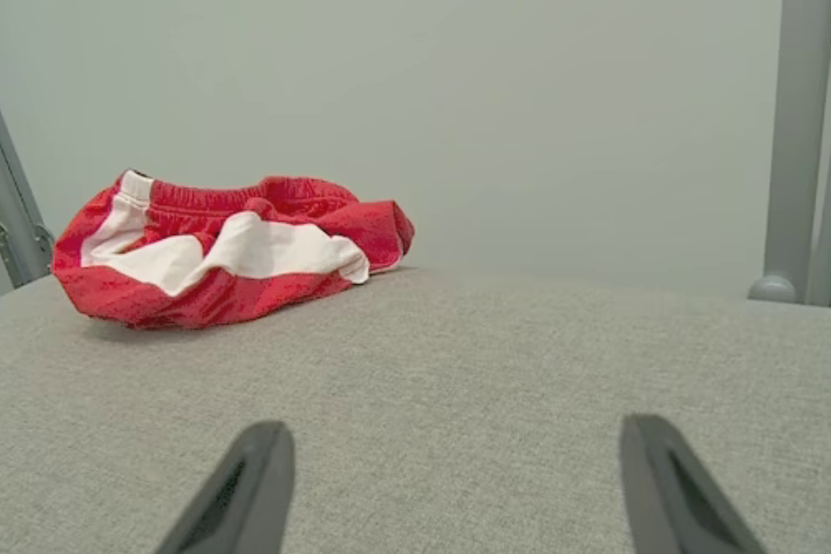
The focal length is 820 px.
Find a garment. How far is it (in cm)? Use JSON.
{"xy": [231, 249], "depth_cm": 44.6}
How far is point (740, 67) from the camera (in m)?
0.641
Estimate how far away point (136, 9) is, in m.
0.905
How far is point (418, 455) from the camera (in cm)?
32.2
